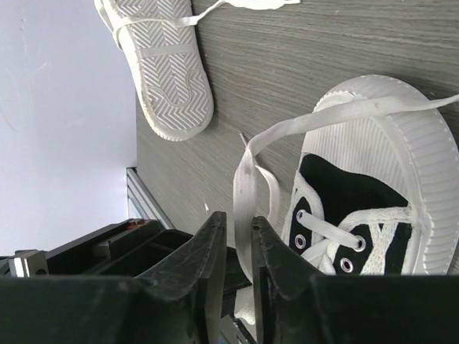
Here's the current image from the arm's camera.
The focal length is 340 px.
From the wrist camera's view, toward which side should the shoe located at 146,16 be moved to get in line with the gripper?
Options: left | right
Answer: right
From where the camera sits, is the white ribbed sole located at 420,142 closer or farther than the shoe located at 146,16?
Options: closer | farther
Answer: closer
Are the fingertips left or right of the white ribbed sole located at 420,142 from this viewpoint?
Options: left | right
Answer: left
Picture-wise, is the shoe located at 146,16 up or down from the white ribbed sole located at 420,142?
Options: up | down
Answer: up
